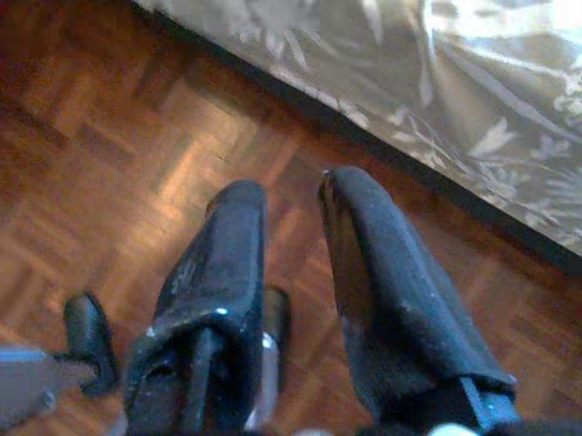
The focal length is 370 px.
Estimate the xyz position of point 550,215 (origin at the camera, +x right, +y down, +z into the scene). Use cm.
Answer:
(32.0, -0.1, 44.7)

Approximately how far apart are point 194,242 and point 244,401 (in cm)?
3.1

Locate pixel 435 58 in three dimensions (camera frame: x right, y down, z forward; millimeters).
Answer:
(121, -132, 304)

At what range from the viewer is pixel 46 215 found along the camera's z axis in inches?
27.37

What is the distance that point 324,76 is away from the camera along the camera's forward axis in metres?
0.438

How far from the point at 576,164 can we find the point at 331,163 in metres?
0.381

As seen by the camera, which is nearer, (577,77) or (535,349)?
(577,77)

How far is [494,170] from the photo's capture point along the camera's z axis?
1.356ft

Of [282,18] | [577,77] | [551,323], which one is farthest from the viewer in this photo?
[551,323]

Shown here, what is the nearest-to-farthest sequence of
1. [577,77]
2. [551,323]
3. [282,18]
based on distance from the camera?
[577,77] → [282,18] → [551,323]

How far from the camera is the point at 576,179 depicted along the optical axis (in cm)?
36.0

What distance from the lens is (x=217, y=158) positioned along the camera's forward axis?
2.233ft

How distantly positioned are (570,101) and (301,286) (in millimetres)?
496

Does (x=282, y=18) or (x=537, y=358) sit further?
(x=537, y=358)

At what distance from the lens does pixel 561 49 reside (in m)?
0.254

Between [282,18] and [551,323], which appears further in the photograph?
[551,323]

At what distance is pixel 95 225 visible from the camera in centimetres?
69.1

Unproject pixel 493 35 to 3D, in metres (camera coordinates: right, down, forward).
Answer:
(0.149, -0.132, 0.266)

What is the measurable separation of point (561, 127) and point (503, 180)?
0.124m

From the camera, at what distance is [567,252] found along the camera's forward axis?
0.566 meters

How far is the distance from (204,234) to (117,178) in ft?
2.286

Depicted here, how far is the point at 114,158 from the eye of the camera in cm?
68.8

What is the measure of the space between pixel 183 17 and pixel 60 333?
60.9cm
